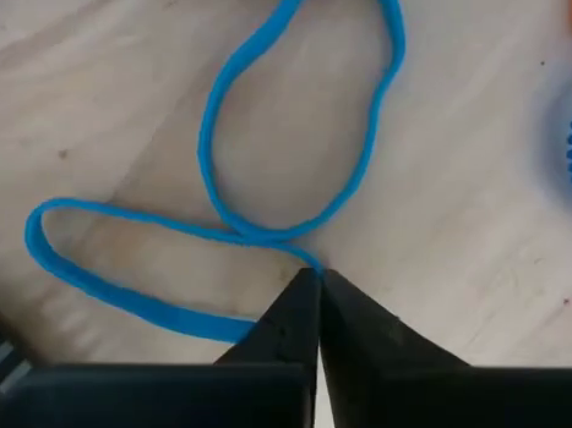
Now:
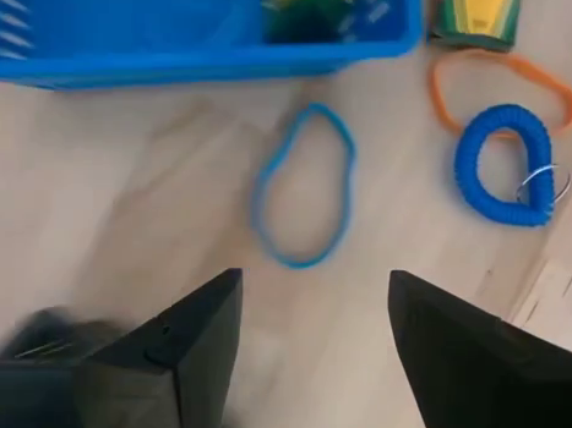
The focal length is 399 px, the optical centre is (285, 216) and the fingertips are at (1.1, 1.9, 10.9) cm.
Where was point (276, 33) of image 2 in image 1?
out of view
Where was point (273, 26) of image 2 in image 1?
out of view
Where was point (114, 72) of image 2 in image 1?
out of view
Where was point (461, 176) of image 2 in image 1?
out of view
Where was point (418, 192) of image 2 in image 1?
[496, 149]
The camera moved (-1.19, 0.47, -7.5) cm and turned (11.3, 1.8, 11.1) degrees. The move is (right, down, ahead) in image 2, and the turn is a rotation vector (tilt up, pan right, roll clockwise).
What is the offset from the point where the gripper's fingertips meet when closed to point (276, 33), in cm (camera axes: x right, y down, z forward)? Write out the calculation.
Same point in image 1: out of view, so can't triangulate
Depth by eye: about 14.8 cm
Right of the camera = (x - centre x) * depth / focal length = (276 - 285) * 14.8 / 399 = -0.3 cm
Down from the camera = (y - centre y) * depth / focal length = (33 - 216) * 14.8 / 399 = -6.8 cm
From the fingertips = (right, down, depth) - fingertips = (-0.3, -6.8, 14.8) - (1.1, 1.9, 10.9) = (-1.4, -8.7, 3.9) cm
If I closed now, would that point be between the fingertips? no
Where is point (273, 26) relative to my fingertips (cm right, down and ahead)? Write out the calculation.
Same point in image 1: out of view, so can't triangulate
Depth by eye: about 14.4 cm
Right of the camera = (x - centre x) * depth / focal length = (273 - 285) * 14.4 / 399 = -0.4 cm
Down from the camera = (y - centre y) * depth / focal length = (26 - 216) * 14.4 / 399 = -6.9 cm
From the fingertips = (right, down, depth) - fingertips = (-0.4, -6.9, 14.4) - (1.1, 1.9, 10.9) = (-1.5, -8.8, 3.5) cm
If I closed now, would that point be between the fingertips? no
